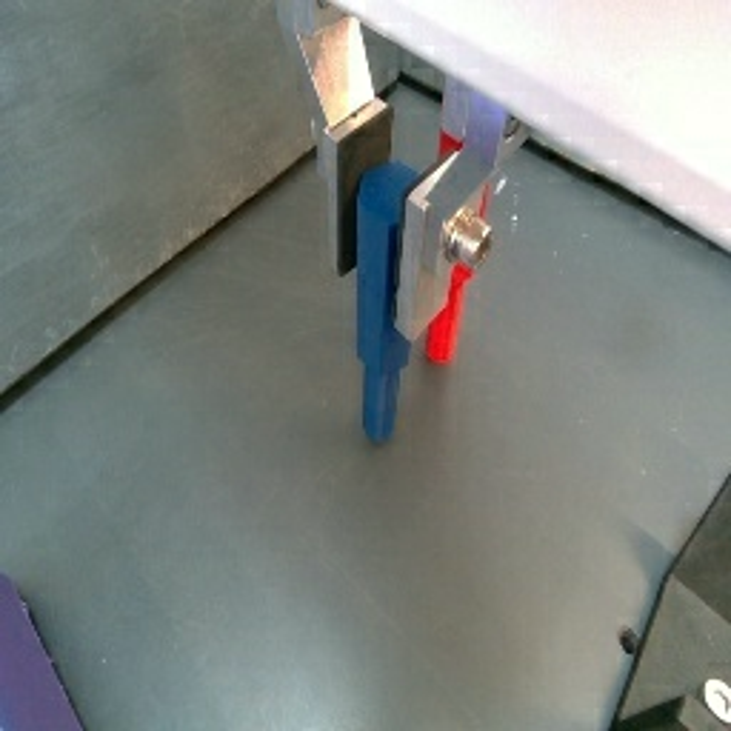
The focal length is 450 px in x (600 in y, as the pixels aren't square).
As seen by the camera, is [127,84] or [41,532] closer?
[41,532]

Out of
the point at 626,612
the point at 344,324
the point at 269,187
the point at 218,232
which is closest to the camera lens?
the point at 626,612

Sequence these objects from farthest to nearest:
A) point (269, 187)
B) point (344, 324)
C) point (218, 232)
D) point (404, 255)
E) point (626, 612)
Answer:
point (269, 187)
point (218, 232)
point (344, 324)
point (626, 612)
point (404, 255)

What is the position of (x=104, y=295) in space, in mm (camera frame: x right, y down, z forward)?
(-141, -31, 247)

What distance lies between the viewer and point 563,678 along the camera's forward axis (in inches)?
6.48

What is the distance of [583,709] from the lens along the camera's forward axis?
0.160 meters

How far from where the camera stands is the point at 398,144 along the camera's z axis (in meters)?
0.332

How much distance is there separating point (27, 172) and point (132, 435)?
11.7 centimetres

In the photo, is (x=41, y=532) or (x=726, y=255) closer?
(x=41, y=532)

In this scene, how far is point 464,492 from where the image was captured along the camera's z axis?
201mm

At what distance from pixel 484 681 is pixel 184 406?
16.4cm

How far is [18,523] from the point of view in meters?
0.198

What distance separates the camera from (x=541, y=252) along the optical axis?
0.274 metres

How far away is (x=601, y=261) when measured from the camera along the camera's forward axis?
0.884 ft

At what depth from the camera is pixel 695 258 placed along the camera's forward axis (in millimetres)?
269

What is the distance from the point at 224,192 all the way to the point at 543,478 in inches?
8.86

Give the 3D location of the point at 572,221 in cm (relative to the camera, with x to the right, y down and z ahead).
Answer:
(13.9, -7.1, 28.7)

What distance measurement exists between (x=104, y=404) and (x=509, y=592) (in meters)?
0.205

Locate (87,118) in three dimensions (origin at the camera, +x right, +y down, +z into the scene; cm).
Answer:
(-14.8, -10.3, 24.3)

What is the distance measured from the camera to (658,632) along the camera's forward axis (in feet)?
0.543

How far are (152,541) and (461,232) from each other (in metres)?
0.162

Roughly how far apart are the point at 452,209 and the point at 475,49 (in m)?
0.041
